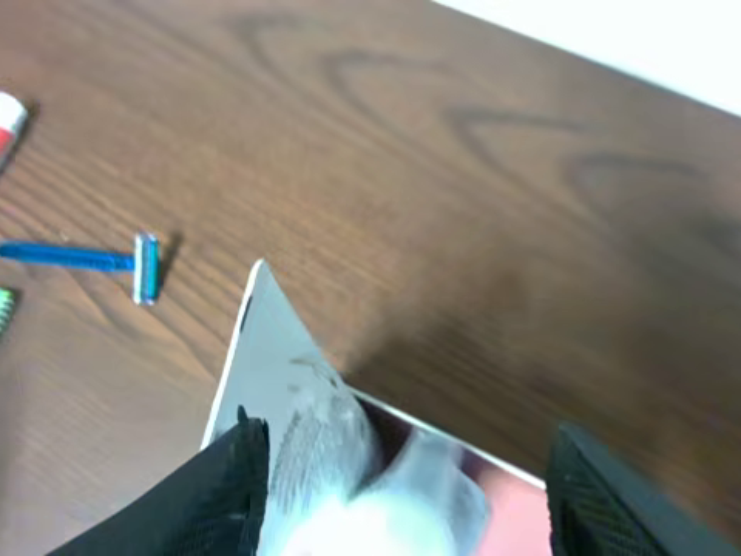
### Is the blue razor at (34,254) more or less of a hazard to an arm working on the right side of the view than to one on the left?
Less

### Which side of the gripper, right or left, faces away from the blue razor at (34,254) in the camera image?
Right

